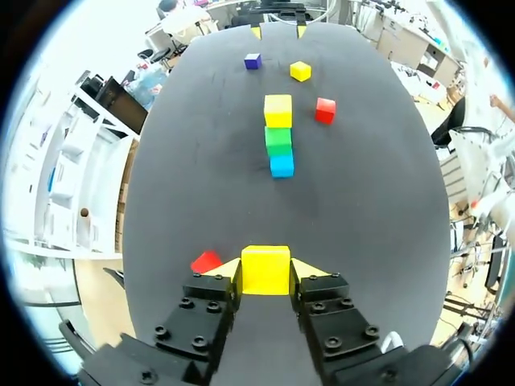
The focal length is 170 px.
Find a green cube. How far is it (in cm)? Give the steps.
Pixel: (278, 138)
Opposite edges: (265, 141), (291, 141)
Size in the image = 291 - 265 = 26 px
Physical size ≈ 3.0 cm
Distance from the camera = focal length × physical size / size in the image = 170 × 3.0 / 26 = 19.6 cm
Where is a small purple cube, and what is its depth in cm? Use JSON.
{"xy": [253, 59], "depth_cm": 28.8}
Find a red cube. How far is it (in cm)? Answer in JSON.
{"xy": [326, 106], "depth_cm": 23.3}
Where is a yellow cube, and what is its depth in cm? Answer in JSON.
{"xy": [278, 104], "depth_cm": 17.5}
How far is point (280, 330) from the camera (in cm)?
19.3
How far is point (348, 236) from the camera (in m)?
0.21
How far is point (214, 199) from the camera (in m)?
0.25
